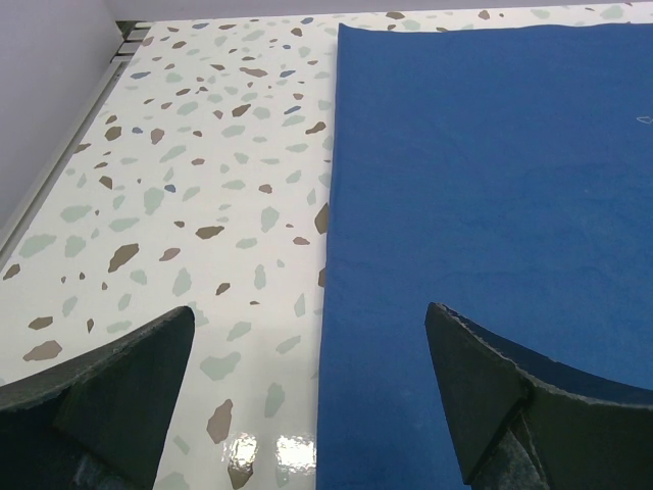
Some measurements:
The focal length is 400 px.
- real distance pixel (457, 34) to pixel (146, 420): 0.415m
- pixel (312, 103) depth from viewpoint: 0.348m
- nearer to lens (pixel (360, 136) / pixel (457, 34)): pixel (360, 136)
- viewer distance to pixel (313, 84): 0.365m
